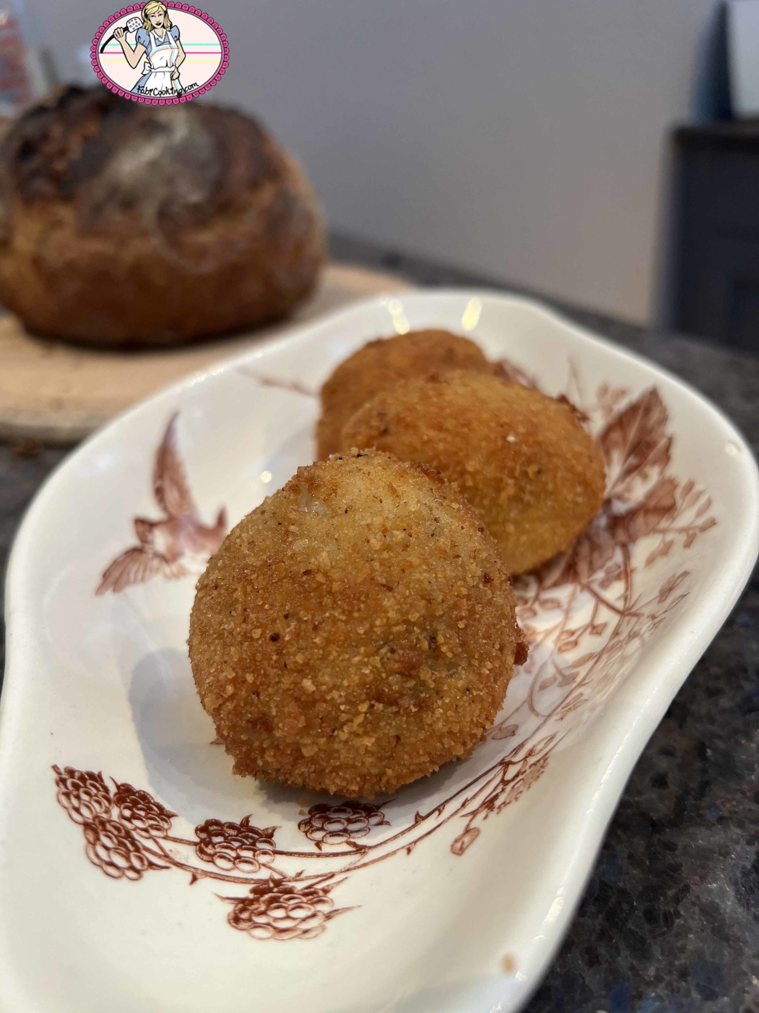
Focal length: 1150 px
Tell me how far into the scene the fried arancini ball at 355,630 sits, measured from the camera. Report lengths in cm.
19.5 cm or so.
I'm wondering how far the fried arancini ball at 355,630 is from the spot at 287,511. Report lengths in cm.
Estimated: 2.6 cm.
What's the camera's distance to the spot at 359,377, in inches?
Approximately 11.1 in.
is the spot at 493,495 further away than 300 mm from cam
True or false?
false
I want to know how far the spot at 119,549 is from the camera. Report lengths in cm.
Depth: 25.4 cm.
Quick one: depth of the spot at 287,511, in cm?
Roughly 20.6 cm from the viewpoint.
